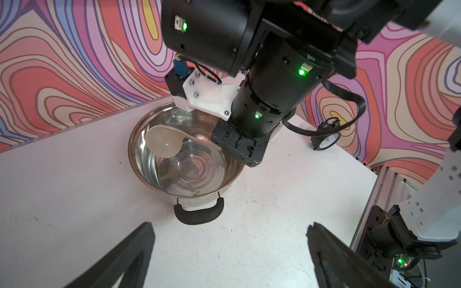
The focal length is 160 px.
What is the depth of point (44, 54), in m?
0.372
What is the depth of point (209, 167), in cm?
46.1
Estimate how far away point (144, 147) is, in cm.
35.5
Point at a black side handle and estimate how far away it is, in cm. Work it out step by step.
Position in the image: (202, 216)
Opposite edges: (174, 213), (223, 207)
Size in pixels = √((223 - 174)² + (213 - 207)²) = 49 px
Physical size ≈ 8.1 cm
Depth = focal length × physical size / size in pixels = 160 × 8.1 / 49 = 26.4 cm
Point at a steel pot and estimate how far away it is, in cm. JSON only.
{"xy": [191, 177], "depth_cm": 43.4}
